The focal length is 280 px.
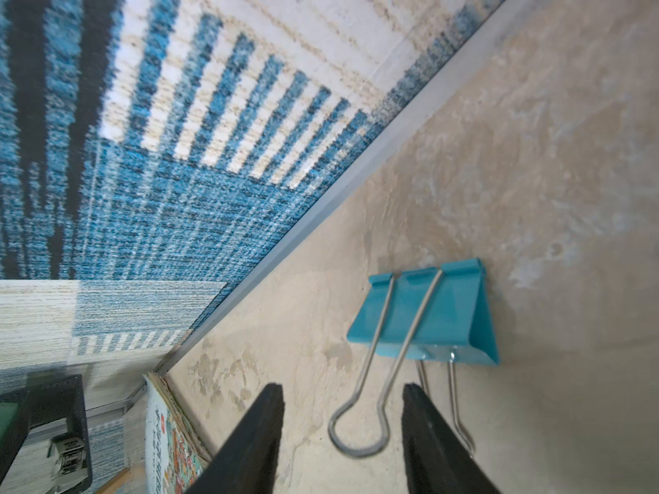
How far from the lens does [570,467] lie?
0.268 ft

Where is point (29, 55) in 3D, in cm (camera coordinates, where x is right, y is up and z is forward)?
(-10.0, 6.0, 9.7)

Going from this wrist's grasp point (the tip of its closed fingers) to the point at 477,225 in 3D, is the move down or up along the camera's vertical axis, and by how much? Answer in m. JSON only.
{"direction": "up", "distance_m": 0.057}

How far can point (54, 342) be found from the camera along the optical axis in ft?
0.98

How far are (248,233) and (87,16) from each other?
0.483 ft

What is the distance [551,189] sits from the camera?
8.7 cm

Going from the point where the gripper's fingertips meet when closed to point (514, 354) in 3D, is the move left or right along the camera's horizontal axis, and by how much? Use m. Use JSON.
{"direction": "right", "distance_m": 0.059}

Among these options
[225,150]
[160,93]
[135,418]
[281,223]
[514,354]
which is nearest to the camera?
[514,354]

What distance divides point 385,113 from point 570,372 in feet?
0.45

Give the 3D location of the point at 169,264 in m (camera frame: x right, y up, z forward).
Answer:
(-0.130, -0.013, 0.234)

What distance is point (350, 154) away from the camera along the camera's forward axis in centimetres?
17.8

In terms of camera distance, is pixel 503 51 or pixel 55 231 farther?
pixel 55 231

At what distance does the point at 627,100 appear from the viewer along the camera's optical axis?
0.07 m

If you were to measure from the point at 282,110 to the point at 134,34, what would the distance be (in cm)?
6.1

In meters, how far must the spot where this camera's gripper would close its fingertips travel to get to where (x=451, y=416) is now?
0.05

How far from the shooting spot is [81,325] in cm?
28.5

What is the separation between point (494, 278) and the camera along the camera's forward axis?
0.10 metres

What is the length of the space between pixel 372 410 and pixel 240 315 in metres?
0.15

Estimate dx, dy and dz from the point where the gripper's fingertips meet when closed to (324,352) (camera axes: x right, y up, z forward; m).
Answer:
(-0.008, -0.009, 0.072)

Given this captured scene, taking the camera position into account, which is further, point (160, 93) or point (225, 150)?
point (225, 150)

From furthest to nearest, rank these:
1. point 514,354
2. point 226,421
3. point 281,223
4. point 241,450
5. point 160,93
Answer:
point 226,421 → point 281,223 → point 160,93 → point 514,354 → point 241,450

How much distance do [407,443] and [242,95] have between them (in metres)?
0.14

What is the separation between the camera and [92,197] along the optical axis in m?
0.15

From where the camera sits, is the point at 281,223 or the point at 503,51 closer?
the point at 503,51

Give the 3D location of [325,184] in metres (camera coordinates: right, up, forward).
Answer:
(-0.002, 0.041, 0.196)

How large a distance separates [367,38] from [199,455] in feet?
1.12

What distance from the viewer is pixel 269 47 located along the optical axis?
0.374 ft
